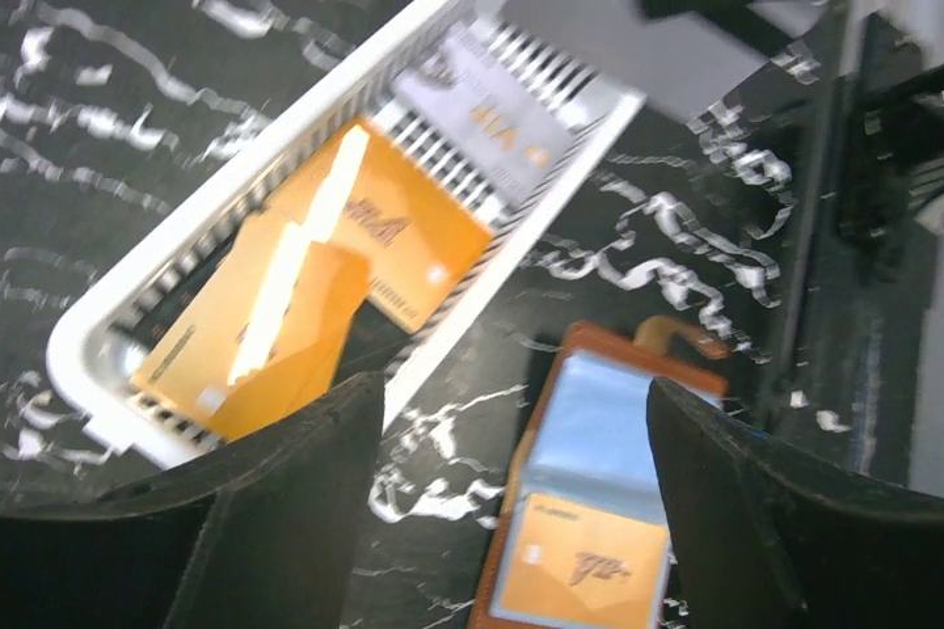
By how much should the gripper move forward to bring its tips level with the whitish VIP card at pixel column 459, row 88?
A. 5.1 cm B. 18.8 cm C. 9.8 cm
B.
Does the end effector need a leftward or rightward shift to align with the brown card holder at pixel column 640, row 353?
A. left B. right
B.
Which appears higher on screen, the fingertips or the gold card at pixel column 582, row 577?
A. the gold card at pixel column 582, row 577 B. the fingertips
B.
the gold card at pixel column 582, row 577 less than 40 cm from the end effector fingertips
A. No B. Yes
B.
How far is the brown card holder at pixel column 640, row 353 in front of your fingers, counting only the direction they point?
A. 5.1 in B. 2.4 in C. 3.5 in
C.
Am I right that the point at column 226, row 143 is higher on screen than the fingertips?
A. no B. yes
B.
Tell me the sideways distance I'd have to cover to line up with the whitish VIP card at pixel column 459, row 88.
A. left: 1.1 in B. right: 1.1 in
A.
